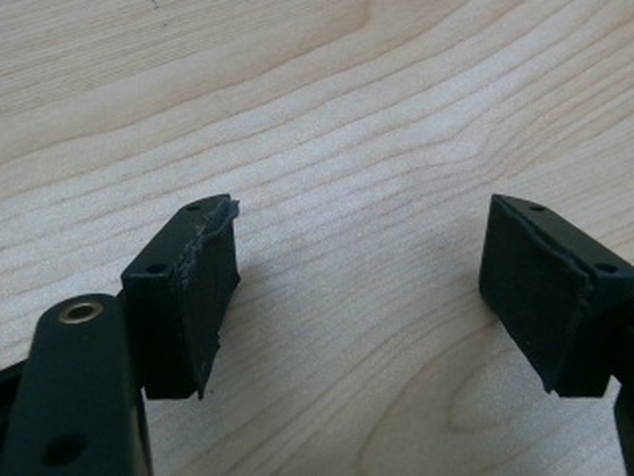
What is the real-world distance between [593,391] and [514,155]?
0.071 meters

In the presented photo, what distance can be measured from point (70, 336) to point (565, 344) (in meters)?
0.076

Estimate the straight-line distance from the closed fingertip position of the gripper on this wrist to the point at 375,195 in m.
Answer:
0.013

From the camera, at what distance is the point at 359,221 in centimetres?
11.2

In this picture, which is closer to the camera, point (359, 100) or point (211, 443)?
point (211, 443)

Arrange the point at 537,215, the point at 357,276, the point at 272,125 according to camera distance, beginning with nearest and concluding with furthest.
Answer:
the point at 537,215 → the point at 357,276 → the point at 272,125

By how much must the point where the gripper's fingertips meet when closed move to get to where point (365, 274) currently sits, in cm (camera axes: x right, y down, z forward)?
(0.4, 1.4, -0.2)

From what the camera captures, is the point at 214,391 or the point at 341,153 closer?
the point at 214,391

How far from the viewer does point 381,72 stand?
0.136 m

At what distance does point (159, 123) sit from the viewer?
0.420ft

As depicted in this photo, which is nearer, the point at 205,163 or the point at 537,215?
the point at 537,215

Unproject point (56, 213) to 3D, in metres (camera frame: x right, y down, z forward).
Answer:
(-0.069, -0.007, 0.115)

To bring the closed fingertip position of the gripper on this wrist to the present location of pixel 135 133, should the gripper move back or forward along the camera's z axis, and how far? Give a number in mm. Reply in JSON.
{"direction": "forward", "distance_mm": 19}

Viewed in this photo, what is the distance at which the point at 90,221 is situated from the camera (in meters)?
0.114

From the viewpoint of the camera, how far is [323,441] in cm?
8.9

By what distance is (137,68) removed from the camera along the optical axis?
138 millimetres

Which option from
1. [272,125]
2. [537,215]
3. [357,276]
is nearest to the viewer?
[537,215]

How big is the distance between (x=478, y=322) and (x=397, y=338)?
2.0 centimetres

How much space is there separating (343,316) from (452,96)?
3.05 inches

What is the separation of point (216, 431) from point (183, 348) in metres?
0.031

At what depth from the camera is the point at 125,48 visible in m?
0.142

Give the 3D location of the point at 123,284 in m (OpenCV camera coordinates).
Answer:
(-0.030, 0.007, 0.067)

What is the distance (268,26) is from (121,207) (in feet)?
0.258

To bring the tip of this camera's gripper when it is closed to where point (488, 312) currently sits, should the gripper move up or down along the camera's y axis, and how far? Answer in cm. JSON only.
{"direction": "down", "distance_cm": 2.2}

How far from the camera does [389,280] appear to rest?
10.5 cm

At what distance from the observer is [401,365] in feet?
0.314

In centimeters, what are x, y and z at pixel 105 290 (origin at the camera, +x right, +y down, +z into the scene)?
(-5.1, 1.3, 10.5)
